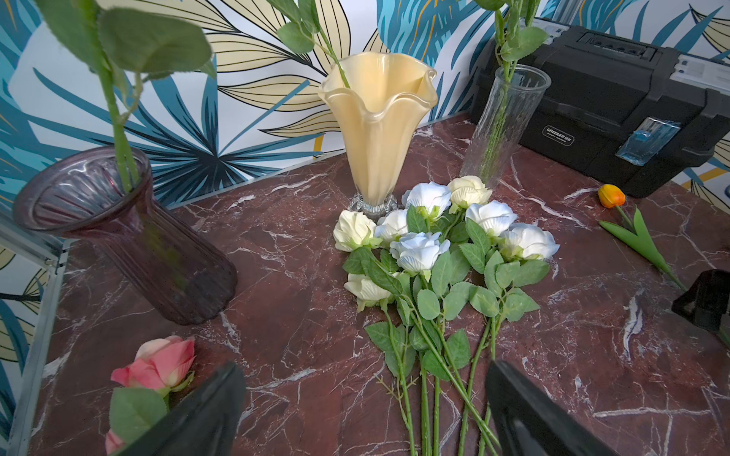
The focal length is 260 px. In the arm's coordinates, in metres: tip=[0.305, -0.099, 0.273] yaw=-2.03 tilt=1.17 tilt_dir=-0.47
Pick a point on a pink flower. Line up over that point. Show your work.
Pink flower: pixel (161, 361)
Spot straight below the gripper: (358, 428)
Offset right in the image ≈ -0.225 m
Offset up in the image ≈ 0.055 m
Image right, in the arm's axes = (cos(yaw), sin(yaw)) = (cos(-2.03), sin(-2.03)) = (-0.443, -0.896)
Image up, in the arm's axes = (-sin(yaw), cos(yaw)) = (0.896, -0.443)
Move = offset right × image right + offset up × image up = -0.225 × (-0.443, -0.896) + 0.055 × (0.896, -0.443) = (0.149, 0.177) m
New position = tip + move = (0.305, -0.099) + (0.149, 0.177) = (0.454, 0.078) m
Distance to move = √(0.149² + 0.177²) = 0.231 m
Already lined up (within 0.02 m)? 0.231 ≥ 0.02, so no
